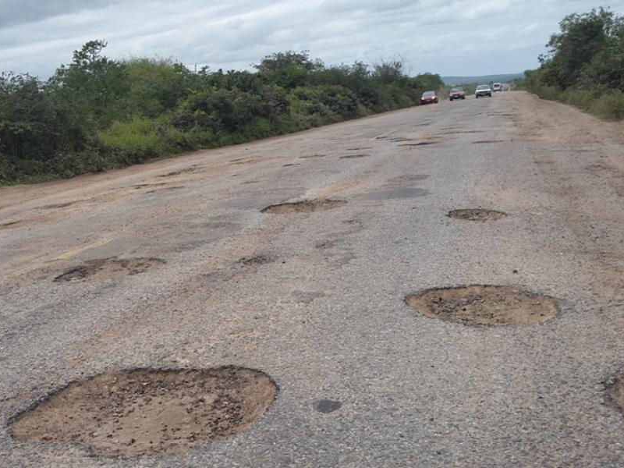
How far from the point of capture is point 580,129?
18.0 meters

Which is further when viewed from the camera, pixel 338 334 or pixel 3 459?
pixel 338 334

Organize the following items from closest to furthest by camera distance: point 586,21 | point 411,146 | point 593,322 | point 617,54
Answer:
point 593,322 → point 411,146 → point 617,54 → point 586,21

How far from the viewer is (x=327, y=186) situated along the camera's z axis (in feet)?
34.9

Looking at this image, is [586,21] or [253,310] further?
[586,21]

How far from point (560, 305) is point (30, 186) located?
13.6m

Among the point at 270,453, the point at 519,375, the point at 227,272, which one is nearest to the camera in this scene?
the point at 270,453

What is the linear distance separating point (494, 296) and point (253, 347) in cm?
191

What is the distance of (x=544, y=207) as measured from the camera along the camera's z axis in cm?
803

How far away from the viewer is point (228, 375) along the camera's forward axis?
3897mm

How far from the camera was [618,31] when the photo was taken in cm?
3520

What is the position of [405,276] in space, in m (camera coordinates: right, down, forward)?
(0.78, 0.36, 5.55)

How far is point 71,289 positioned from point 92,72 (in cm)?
2203

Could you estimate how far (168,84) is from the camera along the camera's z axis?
2723 cm

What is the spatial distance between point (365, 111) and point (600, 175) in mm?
34661

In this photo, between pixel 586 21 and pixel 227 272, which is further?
pixel 586 21

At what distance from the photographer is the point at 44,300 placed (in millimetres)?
5636

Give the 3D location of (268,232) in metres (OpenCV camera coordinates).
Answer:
(-0.50, -0.01, 7.65)

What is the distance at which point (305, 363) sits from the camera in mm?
3946

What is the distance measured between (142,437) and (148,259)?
371cm

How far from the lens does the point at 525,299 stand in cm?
488

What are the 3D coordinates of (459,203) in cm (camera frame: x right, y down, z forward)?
(189, -38, 844)

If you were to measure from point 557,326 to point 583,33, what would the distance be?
132 ft
